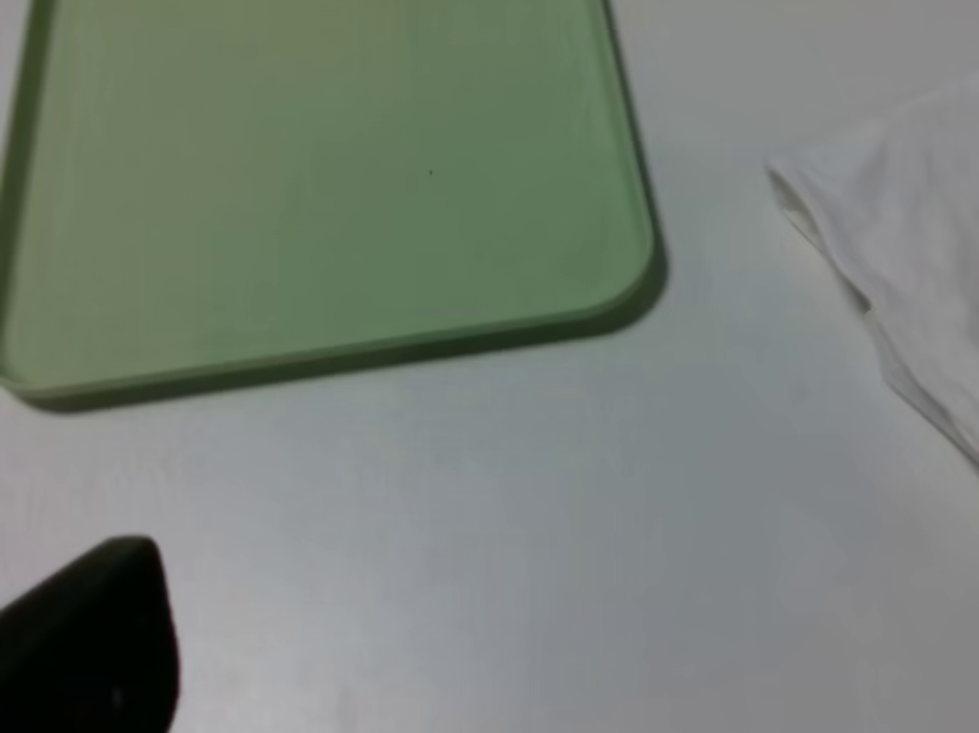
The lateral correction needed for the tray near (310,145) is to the left.
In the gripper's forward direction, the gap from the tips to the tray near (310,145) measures 34 cm.
